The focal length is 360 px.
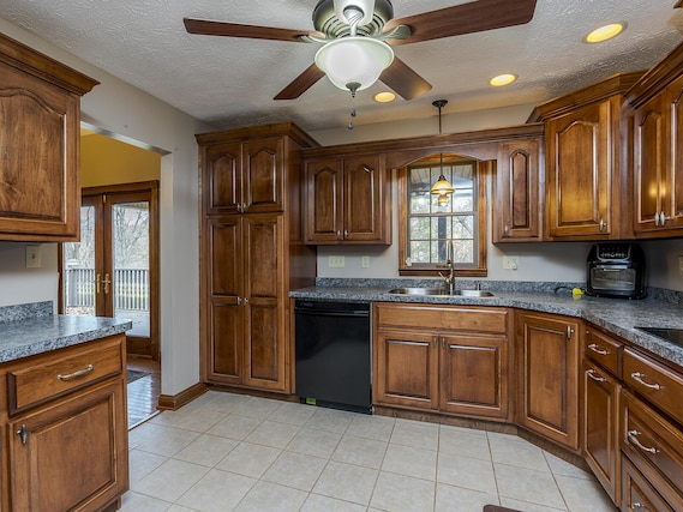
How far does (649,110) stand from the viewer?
2051mm

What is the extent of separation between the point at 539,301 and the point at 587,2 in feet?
5.44

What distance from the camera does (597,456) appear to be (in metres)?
1.92

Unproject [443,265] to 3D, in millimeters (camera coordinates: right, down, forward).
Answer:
(914, 86, 3319)

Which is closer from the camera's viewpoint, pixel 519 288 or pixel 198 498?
pixel 198 498

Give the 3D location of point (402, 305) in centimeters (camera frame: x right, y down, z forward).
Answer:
(46, 37, 279)

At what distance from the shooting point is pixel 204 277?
10.7ft

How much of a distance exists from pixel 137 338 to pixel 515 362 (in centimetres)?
407

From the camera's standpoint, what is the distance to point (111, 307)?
167 inches

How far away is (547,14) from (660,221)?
1216mm

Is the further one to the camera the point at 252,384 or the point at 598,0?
the point at 252,384

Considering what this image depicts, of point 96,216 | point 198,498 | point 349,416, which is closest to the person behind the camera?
point 198,498

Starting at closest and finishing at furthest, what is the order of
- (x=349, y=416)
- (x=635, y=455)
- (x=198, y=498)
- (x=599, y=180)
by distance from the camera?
(x=635, y=455)
(x=198, y=498)
(x=599, y=180)
(x=349, y=416)

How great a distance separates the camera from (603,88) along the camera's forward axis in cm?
230

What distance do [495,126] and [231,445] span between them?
3234 millimetres

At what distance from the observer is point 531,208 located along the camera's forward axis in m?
2.80

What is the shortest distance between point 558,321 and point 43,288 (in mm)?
3040

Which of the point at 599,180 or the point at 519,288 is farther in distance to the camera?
the point at 519,288

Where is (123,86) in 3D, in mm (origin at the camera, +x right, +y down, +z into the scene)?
(-1539, -1191, 2486)

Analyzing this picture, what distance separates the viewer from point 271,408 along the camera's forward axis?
2.98 meters

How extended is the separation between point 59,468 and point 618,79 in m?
3.49

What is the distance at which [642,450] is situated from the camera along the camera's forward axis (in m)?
1.51

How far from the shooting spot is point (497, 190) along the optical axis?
293cm
